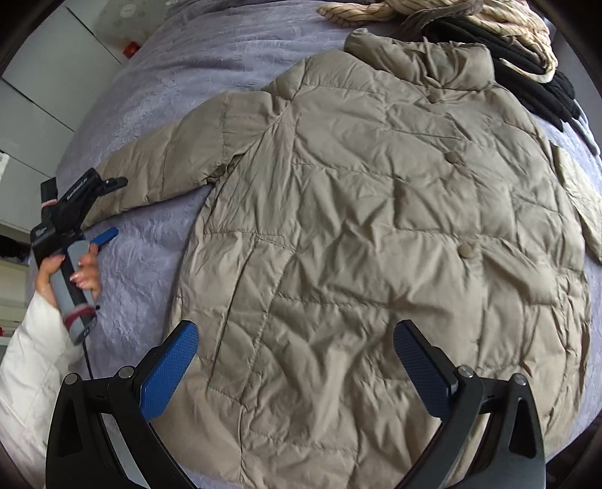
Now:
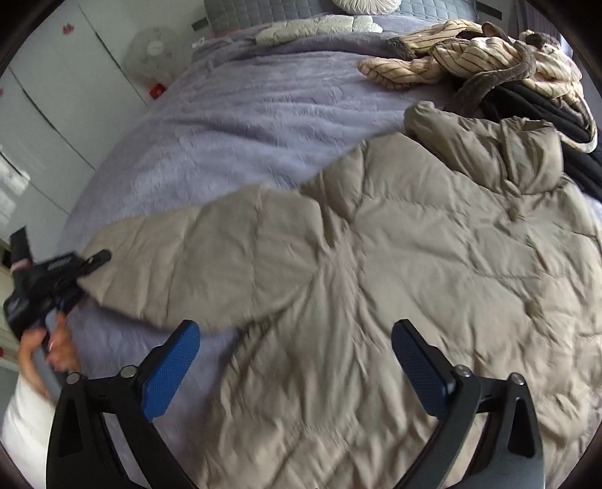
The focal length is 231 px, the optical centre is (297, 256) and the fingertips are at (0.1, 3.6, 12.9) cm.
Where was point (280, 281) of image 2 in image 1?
[242, 138]
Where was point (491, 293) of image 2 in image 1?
[408, 141]
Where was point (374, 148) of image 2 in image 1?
[313, 58]
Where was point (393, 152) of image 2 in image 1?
[326, 59]
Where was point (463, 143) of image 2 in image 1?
[385, 51]
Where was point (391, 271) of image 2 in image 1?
[321, 125]
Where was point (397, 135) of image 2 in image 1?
[333, 50]
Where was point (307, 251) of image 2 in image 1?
[260, 118]
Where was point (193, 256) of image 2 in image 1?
[179, 143]
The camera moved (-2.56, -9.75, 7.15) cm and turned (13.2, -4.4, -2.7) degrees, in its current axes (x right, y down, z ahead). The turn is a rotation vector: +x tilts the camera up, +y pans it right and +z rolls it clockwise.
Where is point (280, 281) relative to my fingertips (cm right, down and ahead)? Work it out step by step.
Match in image 1: (242, 138)
Lens distortion: too large to triangulate
Estimated depth ≈ 18.6 cm
Right of the camera = (x - centre x) × depth / focal length = (280 - 297) × 18.6 / 231 = -1.4 cm
Down from the camera = (y - centre y) × depth / focal length = (281 - 256) × 18.6 / 231 = 2.0 cm
Offset = (right, down, depth) - fingertips = (-1.4, 2.0, 18.6) - (0.1, 3.6, 12.9) = (-1.5, -1.6, 5.7) cm
Would closing now pinch that exact spot? no
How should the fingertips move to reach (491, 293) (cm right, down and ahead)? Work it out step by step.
Match in image 1: (408, 141)
Lens distortion: too large to triangulate
Estimated depth ≈ 13.7 cm
Right of the camera ≈ 15.9 cm
Down from the camera ≈ 3.0 cm
Offset = (right, down, depth) - fingertips = (15.9, 3.0, 13.7) - (0.1, 3.6, 12.9) = (15.8, -0.6, 0.8) cm
Would closing now pinch that exact spot? no
